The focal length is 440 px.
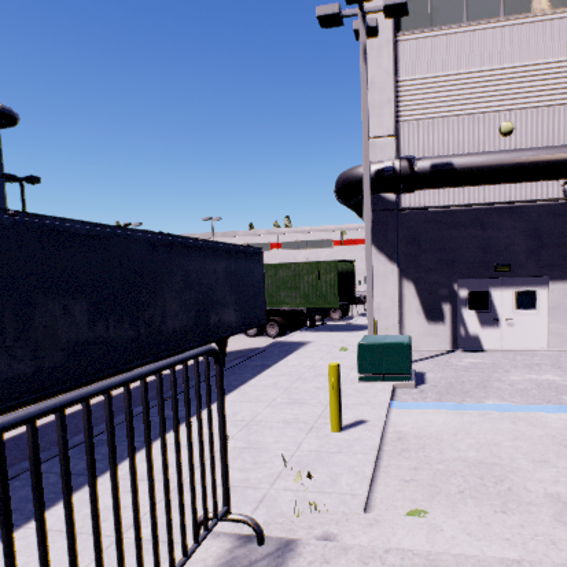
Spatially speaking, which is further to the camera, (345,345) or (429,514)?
(345,345)

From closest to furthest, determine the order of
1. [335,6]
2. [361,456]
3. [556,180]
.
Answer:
[361,456] < [335,6] < [556,180]

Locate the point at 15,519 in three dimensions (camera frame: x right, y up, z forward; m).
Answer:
(-3.09, -2.78, 5.29)

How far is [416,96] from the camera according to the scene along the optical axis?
50.1ft

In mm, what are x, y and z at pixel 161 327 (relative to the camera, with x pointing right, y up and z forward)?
(-2682, -1030, 10144)

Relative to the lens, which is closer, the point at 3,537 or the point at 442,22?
the point at 3,537

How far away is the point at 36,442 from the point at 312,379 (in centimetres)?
1050

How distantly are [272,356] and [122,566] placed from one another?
45.1 feet

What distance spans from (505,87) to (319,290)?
10.7 meters

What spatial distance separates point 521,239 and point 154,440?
12.9 m

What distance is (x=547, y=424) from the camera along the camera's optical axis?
286 inches

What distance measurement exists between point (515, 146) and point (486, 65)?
286cm

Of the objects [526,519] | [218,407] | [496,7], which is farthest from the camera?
[496,7]

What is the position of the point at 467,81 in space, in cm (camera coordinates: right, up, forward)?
(627, 676, 1475)

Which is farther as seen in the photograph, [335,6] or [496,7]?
[496,7]

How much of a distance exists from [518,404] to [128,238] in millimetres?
8715

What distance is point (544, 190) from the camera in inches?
553

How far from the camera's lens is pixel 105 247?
338 inches

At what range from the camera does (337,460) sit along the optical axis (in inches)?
245

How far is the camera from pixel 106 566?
424 centimetres

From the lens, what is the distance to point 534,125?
46.3ft

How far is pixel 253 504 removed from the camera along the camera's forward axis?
516cm

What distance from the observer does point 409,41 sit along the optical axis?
15.3 metres
